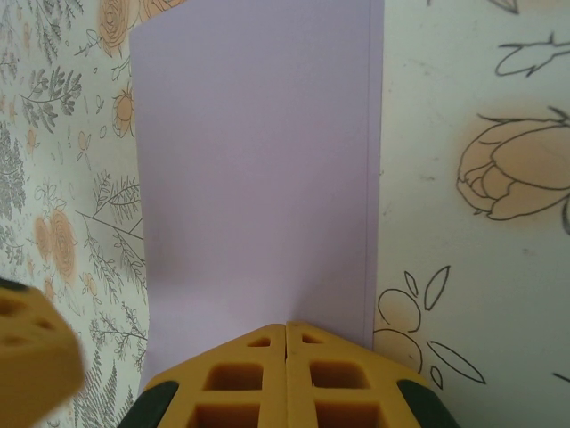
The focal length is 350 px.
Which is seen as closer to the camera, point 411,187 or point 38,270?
point 411,187

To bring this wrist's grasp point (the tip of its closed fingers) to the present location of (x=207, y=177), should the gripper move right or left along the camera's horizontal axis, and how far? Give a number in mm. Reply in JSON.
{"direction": "left", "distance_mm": 25}

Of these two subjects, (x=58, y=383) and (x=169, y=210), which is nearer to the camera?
(x=58, y=383)

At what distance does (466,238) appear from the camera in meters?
0.063

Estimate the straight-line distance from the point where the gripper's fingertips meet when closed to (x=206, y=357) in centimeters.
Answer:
2.7

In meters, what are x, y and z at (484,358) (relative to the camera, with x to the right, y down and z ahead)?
(0.036, 0.027, 0.064)

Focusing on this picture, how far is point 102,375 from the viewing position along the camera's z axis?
7.72 inches

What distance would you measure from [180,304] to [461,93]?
11.3 centimetres

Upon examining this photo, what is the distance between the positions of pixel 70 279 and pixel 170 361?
112 millimetres

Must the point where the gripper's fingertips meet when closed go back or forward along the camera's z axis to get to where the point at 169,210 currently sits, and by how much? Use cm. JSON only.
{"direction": "forward", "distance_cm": 3.4}

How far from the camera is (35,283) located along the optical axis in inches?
10.62

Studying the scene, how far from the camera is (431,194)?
2.62 inches

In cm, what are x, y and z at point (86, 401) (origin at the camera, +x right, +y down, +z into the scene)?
(-12.7, 12.0, 22.1)

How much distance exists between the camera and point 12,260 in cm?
31.5

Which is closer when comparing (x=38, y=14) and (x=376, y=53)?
(x=376, y=53)

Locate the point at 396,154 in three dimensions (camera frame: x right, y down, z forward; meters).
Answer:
(0.022, -0.012, 0.070)

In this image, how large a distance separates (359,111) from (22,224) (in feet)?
0.984

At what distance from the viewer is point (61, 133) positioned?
0.633 feet

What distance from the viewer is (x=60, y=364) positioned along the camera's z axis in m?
0.090

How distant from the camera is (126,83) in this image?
13.9cm

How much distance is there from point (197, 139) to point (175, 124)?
0.013 m

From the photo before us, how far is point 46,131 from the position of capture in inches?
8.25

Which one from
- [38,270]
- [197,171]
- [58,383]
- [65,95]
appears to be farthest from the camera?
[38,270]

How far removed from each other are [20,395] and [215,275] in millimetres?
56

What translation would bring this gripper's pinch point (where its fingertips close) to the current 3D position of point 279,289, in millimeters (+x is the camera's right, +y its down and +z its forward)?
(-2, -13, 2)

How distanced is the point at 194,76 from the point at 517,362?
0.108m

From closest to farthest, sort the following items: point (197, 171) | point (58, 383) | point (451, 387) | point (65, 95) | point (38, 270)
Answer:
point (451, 387), point (58, 383), point (197, 171), point (65, 95), point (38, 270)
